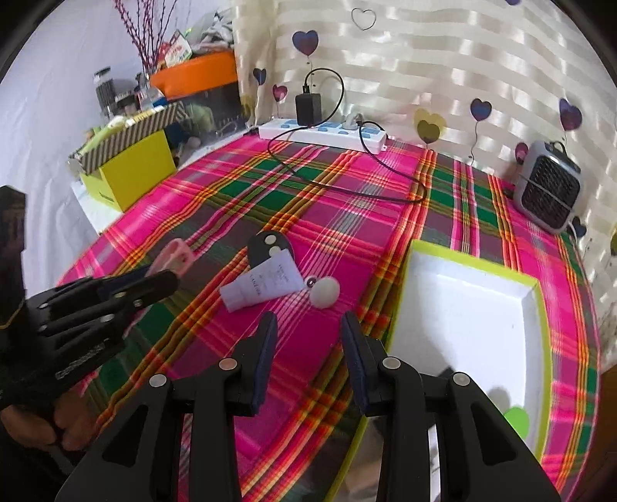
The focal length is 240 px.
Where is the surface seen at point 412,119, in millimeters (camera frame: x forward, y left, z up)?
(369, -205, 269)

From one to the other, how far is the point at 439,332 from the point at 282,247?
0.153 metres

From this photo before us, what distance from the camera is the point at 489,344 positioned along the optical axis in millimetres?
149

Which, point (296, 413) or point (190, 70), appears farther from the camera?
point (190, 70)

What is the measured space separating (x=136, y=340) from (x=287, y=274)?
159 mm

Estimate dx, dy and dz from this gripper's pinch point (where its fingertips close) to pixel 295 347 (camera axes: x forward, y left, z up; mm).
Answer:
(40, 10, -29)

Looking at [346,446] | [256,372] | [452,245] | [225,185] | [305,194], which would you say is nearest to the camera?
[256,372]

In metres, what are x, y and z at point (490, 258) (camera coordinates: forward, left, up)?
(0.212, -0.209, 0.000)

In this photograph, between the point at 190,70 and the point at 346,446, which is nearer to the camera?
the point at 346,446

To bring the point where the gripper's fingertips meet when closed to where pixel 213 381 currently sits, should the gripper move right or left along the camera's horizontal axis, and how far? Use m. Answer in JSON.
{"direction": "left", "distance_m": 0.032}

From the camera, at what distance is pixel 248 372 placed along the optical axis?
0.248ft

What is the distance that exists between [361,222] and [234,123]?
0.435 metres

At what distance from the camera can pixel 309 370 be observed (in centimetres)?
15.7

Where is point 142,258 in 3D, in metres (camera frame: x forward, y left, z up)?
(0.240, 0.200, 0.001)

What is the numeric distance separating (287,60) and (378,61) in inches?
8.24

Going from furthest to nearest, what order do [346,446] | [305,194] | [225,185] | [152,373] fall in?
[225,185] > [305,194] > [152,373] > [346,446]

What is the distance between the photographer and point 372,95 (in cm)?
37.3

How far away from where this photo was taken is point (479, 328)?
0.161 metres

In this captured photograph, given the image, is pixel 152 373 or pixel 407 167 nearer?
pixel 152 373

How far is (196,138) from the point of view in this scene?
46.4 cm

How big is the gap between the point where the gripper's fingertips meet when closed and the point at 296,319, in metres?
0.058

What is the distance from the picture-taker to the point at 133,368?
0.503ft

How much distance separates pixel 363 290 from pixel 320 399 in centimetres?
9.8

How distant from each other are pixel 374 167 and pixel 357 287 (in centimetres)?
22.7

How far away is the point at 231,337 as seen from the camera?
0.578ft

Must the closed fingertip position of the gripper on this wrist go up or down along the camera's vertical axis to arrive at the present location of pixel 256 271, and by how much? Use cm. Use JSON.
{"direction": "up", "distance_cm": 2.6}

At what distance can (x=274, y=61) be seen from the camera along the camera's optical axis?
1.328 ft
